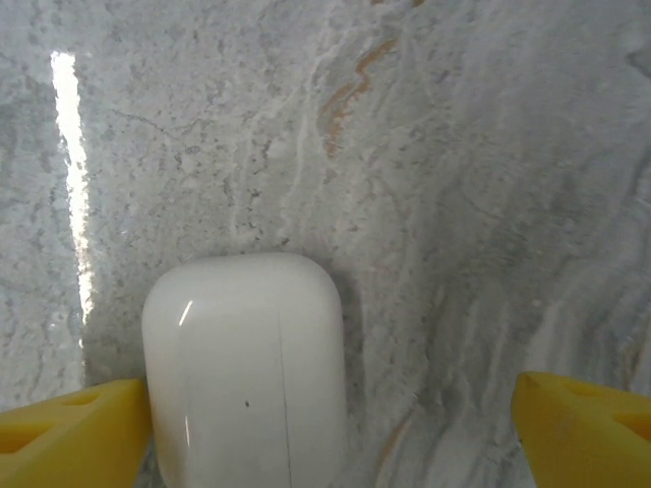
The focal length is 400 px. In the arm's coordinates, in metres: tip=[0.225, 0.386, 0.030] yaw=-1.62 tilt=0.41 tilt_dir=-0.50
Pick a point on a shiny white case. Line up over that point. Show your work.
Shiny white case: pixel (244, 376)
Spot straight below the gripper: (331, 394)
Offset right in the picture ≈ -0.020 m
Offset up in the picture ≈ 0.009 m
Picture right, in the arm's axes = (cos(yaw), sin(yaw)) = (cos(-1.62), sin(-1.62)) = (-0.049, -0.999)
Picture up, in the arm's axes = (-sin(yaw), cos(yaw)) = (0.999, -0.049)
Move = offset right × picture right + offset up × picture up = -0.020 × (-0.049, -0.999) + 0.009 × (0.999, -0.049) = (0.010, 0.020) m
New position = tip + move = (0.225, 0.386) + (0.010, 0.020) = (0.235, 0.406) m
Length of the move = √(0.010² + 0.020²) = 0.022 m
Lined up to begin with (within 0.02 m)? 0.022 ≥ 0.02, so no
